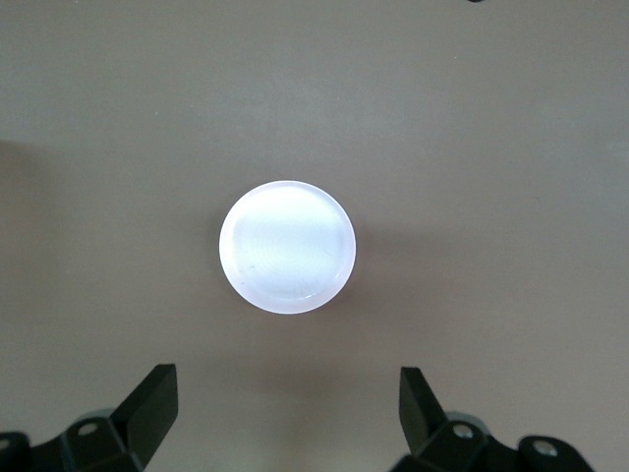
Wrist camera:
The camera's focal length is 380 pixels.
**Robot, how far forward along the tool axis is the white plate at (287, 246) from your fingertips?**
Approx. 0.370m.

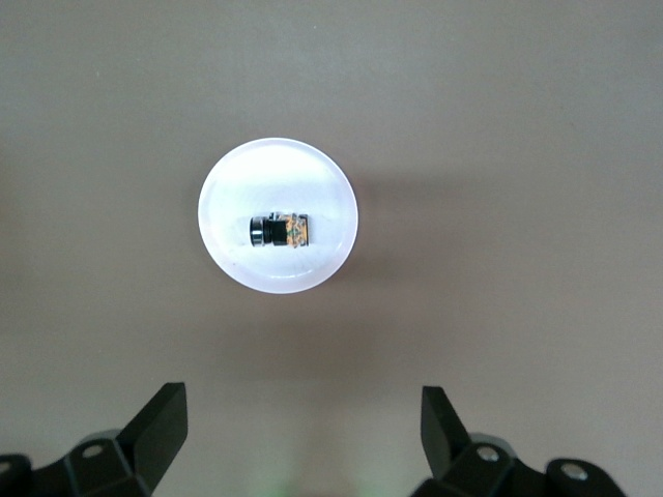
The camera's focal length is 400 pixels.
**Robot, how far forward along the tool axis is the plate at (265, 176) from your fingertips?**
Approx. 0.317m.

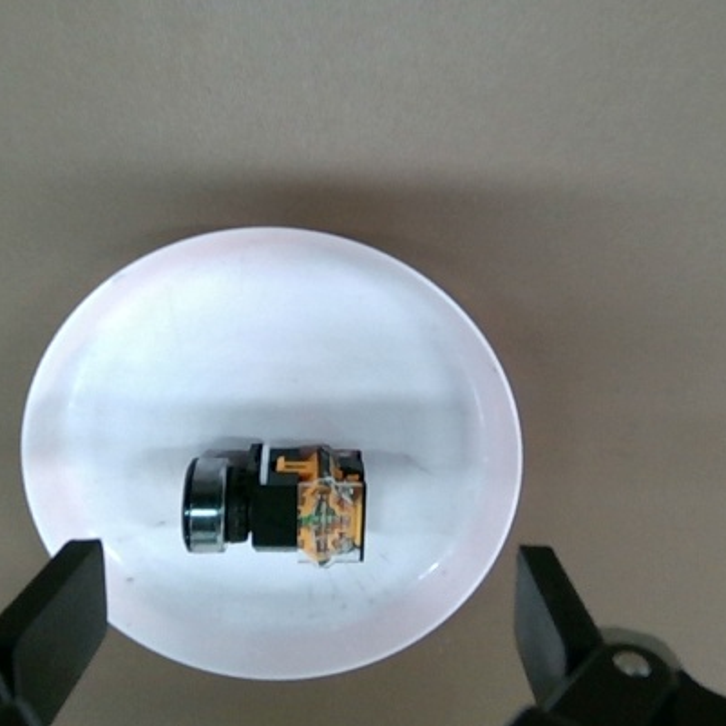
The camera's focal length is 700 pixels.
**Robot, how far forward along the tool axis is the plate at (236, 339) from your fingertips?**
Approx. 0.105m.

